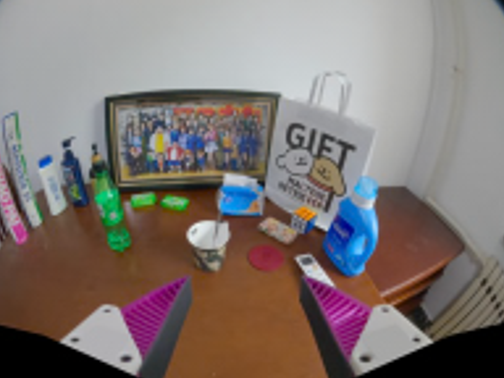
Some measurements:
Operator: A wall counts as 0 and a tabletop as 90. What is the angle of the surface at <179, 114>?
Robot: roughly 14°
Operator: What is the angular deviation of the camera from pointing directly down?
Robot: roughly 60°
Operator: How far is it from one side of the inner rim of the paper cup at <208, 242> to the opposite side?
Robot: roughly 3.4 inches
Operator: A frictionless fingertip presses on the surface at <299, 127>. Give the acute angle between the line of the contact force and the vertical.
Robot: roughly 88°
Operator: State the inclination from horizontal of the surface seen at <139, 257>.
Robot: roughly 0°
